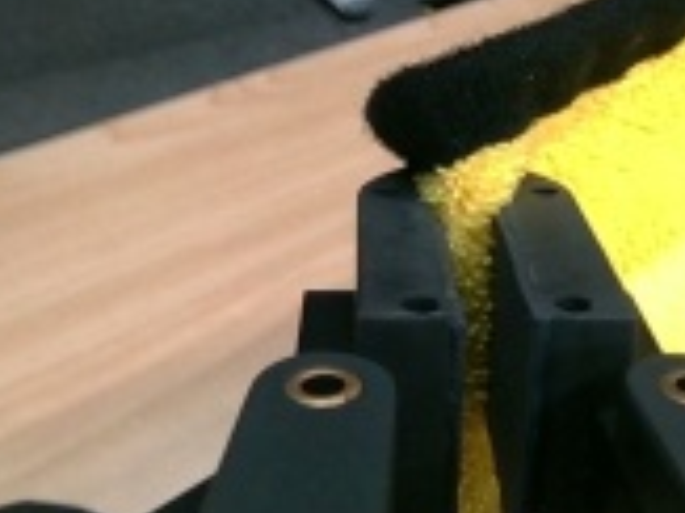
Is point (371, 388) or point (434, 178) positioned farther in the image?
point (434, 178)

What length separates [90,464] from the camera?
0.885 feet

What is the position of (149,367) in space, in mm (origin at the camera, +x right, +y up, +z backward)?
(-61, -35, -293)

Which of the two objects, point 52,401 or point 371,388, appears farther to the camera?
point 52,401

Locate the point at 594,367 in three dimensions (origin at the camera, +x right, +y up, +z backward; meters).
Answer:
(0.021, -0.009, -0.076)

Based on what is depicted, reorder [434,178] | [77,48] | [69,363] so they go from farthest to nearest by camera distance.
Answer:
[77,48] > [69,363] > [434,178]

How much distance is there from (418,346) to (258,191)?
0.278m

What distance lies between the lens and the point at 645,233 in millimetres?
120

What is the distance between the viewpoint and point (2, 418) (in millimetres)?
276

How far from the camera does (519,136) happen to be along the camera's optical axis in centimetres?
10.3

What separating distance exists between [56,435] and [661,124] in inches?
8.48

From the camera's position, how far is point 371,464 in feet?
0.205

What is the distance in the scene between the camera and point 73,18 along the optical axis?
144.1 centimetres

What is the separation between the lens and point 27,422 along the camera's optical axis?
0.276 m

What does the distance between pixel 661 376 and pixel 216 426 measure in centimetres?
22.4

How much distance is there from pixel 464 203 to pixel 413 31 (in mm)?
351

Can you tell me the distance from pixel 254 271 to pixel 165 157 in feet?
0.217

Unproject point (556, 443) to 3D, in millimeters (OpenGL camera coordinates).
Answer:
(18, -16, -79)

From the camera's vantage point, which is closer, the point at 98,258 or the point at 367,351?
the point at 367,351

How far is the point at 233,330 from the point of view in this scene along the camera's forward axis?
0.307 metres

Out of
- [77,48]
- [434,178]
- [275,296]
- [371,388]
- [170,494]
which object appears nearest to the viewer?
[371,388]

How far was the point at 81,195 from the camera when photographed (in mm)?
339

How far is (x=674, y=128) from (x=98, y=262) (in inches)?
9.50
